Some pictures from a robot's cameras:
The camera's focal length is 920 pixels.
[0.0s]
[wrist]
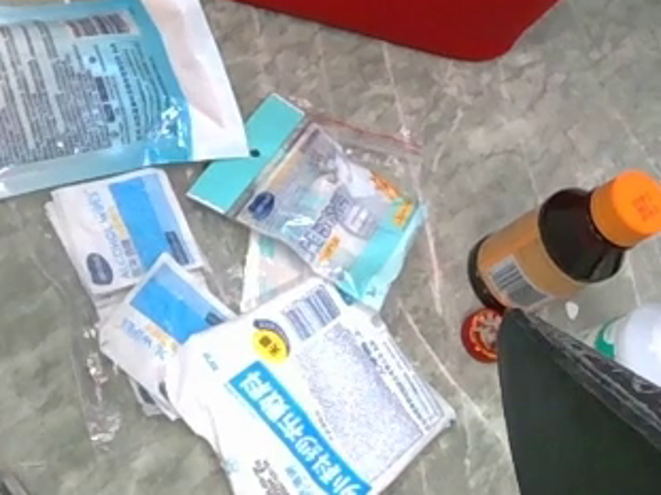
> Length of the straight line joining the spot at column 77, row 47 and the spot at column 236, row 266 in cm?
The estimated distance from the spot at column 236, row 266 to the spot at column 77, row 47 is 11.8 cm.
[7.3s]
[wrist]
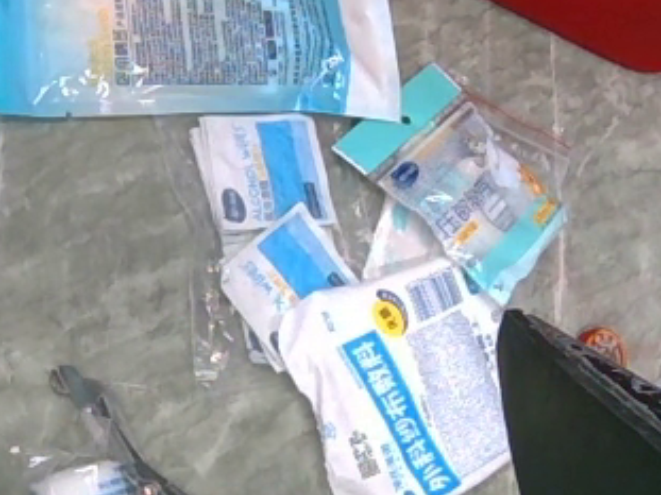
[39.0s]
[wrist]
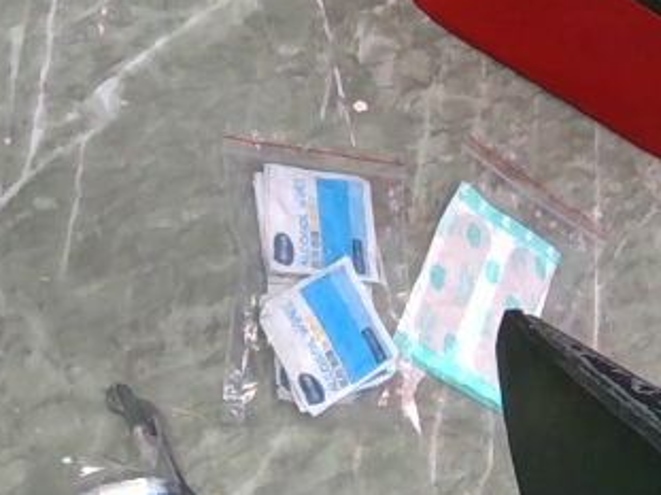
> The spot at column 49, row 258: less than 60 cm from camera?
yes
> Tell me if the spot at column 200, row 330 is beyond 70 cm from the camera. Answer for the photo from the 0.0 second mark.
no
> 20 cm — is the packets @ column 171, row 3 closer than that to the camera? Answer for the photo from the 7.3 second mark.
no
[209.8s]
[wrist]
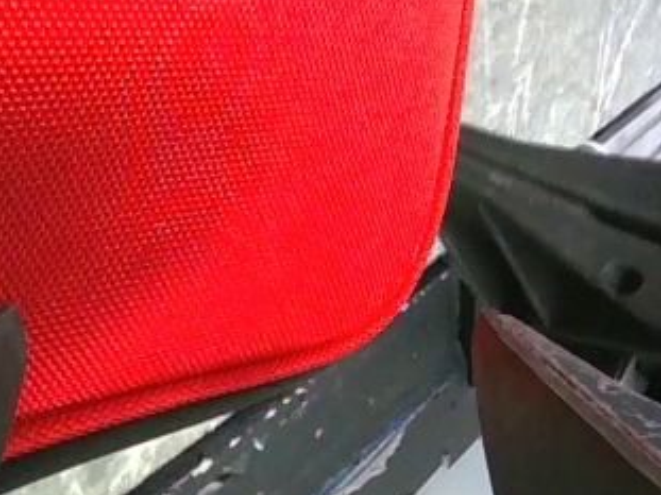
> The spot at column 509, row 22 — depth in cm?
The depth at the spot at column 509, row 22 is 47.5 cm.
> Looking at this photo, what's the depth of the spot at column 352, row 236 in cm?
Measured from the camera, the spot at column 352, row 236 is 20.6 cm away.
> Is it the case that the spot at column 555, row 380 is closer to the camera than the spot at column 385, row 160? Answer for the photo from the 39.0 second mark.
yes
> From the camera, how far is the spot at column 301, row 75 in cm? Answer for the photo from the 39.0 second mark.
The distance from the camera to the spot at column 301, row 75 is 42.4 cm.
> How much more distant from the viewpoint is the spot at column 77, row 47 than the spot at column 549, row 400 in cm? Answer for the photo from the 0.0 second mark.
The spot at column 77, row 47 is farther from the camera than the spot at column 549, row 400 by 26.4 cm.
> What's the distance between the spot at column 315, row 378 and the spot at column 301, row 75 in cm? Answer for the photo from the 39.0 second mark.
The 3D distance between the spot at column 315, row 378 and the spot at column 301, row 75 comes to 14.2 cm.
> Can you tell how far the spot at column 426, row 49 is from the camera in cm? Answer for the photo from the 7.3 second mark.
Seen from the camera, the spot at column 426, row 49 lies at a depth of 43.5 cm.
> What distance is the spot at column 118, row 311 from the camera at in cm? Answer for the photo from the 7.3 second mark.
The spot at column 118, row 311 sits 34.2 cm from the camera.
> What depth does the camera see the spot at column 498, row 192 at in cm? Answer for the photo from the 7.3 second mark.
Along the camera's viewing axis, the spot at column 498, row 192 is 40.4 cm out.
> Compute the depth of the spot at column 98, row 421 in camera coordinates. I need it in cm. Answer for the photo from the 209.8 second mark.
Measured from the camera, the spot at column 98, row 421 is 16.4 cm away.
